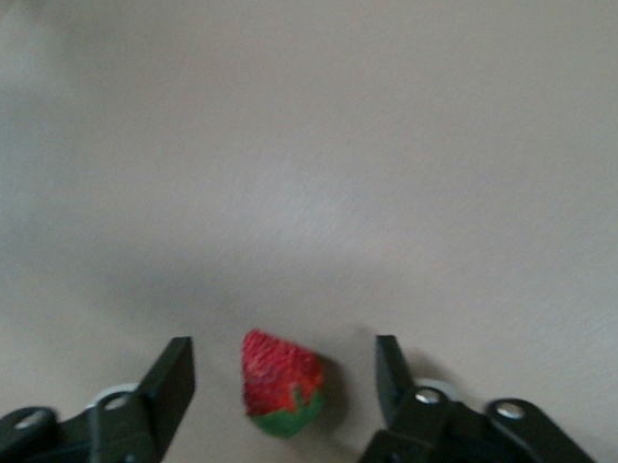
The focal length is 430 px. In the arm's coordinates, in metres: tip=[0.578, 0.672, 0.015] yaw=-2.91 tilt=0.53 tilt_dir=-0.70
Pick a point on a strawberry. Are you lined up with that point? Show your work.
Strawberry: at (282, 372)
Going straight down, the gripper lands at: (284, 356)
Error right in the image ≈ 0.000 m
Error up in the image ≈ -0.006 m
Image right, in the arm's axes = (cos(yaw), sin(yaw)) = (cos(-2.91), sin(-2.91)) = (-0.973, -0.230)
Image up, in the arm's axes = (-sin(yaw), cos(yaw)) = (0.230, -0.973)
Move = error right × image right + error up × image up = 0.000 × (-0.973, -0.230) + (-0.006) × (0.230, -0.973) = (-0.001, 0.006) m
New position = tip + move = (0.578, 0.672) + (-0.001, 0.006) = (0.577, 0.678) m
Length of the move = √((-0.001)² + 0.006²) = 0.006 m
Lined up (within 0.02 m)? 0.006 < 0.02, so yes
